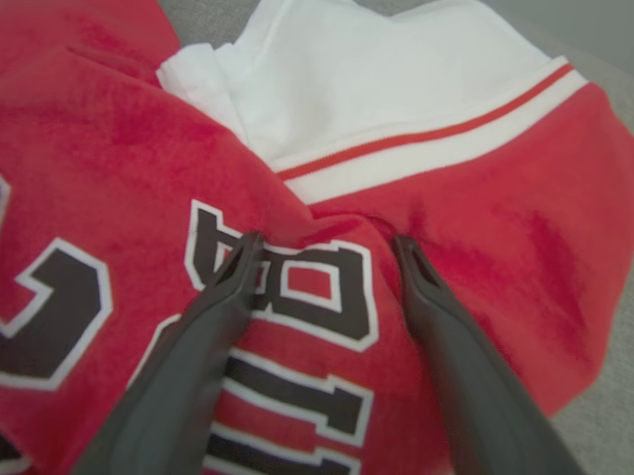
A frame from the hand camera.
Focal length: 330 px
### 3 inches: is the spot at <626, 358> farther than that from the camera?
Yes

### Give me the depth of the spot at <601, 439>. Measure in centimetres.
9.6 centimetres

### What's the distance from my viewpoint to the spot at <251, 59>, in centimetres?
13.8 centimetres

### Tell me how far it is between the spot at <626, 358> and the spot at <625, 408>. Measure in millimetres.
16 millimetres

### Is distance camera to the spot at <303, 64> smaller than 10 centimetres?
No

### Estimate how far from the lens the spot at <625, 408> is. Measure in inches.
3.9 inches

